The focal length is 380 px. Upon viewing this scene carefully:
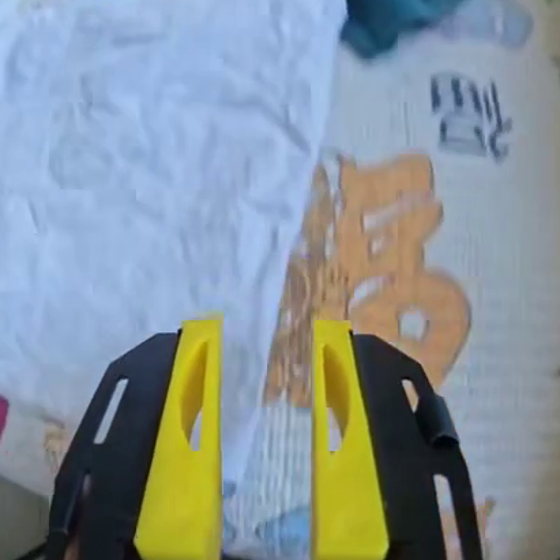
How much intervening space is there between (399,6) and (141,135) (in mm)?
255

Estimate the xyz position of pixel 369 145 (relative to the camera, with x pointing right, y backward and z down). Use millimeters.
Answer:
(67, -276, -101)

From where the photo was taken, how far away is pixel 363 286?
0.251 m

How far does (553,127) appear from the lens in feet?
0.874

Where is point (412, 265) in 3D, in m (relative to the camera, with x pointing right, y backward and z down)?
(0.089, -0.251, -0.011)

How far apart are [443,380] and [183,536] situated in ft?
0.702

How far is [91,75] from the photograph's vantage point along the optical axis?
0.336 meters

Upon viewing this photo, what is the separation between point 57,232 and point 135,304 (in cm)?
10.5

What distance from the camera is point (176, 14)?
339 mm

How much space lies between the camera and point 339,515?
0.060 meters

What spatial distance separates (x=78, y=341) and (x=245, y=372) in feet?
0.454

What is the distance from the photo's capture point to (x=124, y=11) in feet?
1.163

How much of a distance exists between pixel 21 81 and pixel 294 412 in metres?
0.462

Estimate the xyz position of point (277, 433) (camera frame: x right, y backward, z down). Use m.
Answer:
(-0.001, -0.232, 0.098)

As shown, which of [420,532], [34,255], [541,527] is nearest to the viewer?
[420,532]

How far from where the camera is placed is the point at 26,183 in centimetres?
31.4

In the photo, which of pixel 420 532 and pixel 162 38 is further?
pixel 162 38

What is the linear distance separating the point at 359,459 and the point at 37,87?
1.534 ft

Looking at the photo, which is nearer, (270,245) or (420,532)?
(420,532)

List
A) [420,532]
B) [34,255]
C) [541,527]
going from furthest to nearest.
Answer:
[34,255], [541,527], [420,532]

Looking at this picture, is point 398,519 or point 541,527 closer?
point 398,519

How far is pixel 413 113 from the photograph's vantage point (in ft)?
0.917

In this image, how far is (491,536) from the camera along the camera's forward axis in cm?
19.9
